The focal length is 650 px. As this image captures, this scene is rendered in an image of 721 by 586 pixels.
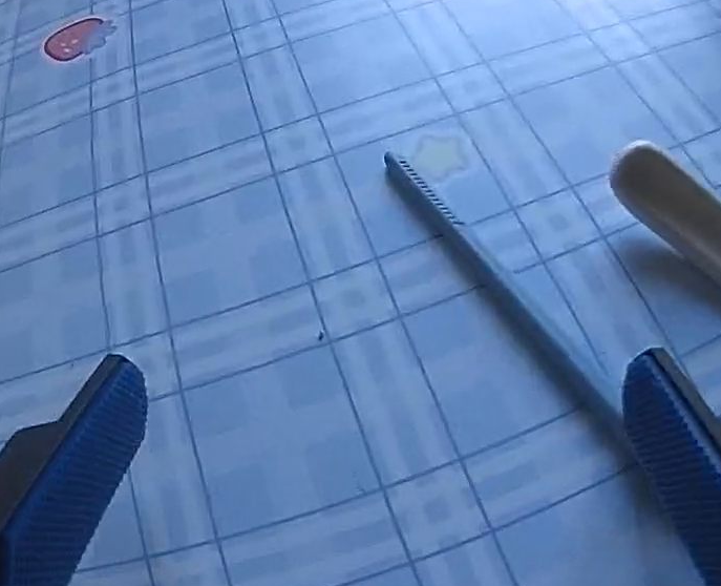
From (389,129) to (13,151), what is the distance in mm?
121

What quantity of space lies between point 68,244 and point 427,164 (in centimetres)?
9.8

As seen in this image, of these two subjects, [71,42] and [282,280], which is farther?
[71,42]

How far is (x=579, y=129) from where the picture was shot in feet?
0.52

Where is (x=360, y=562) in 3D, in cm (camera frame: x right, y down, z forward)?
(0.0, 5.2, 11.7)

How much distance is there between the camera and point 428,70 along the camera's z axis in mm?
176

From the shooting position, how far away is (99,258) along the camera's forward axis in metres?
0.16

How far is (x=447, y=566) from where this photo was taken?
0.11 meters

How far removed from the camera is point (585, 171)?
0.501 ft

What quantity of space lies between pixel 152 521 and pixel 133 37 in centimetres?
16.1

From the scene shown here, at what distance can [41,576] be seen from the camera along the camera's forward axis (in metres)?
0.07

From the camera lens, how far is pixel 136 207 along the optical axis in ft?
0.54

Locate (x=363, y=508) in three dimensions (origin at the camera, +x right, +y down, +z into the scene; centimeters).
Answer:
(0.0, 4.2, 12.2)

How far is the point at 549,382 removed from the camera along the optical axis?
12.9 centimetres

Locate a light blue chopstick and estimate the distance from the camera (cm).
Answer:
(500, 277), 14.1 cm

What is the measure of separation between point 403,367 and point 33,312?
96mm

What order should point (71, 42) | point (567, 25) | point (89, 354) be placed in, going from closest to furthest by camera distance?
point (89, 354) → point (567, 25) → point (71, 42)

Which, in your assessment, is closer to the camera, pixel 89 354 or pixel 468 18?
pixel 89 354
